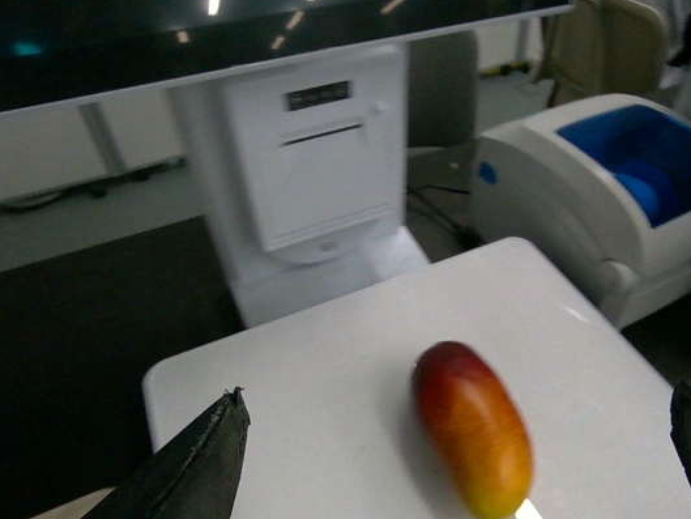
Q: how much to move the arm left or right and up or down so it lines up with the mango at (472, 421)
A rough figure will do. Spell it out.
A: thirty millimetres to the right; one hundred fifty-nine millimetres down
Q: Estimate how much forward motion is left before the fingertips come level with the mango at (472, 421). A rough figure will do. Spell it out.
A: one hundred forty-nine millimetres
